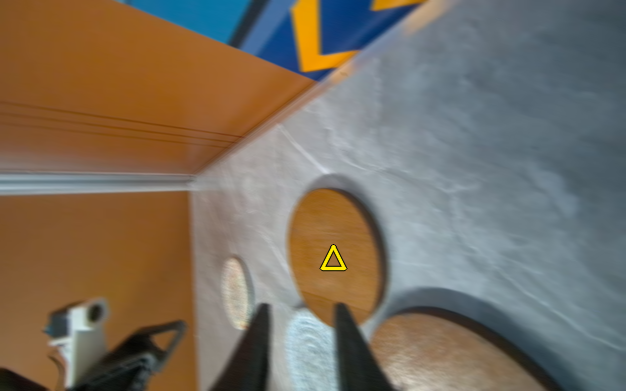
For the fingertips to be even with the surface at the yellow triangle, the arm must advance 0.078 meters.
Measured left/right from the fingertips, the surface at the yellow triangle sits 0.025 meters to the right.
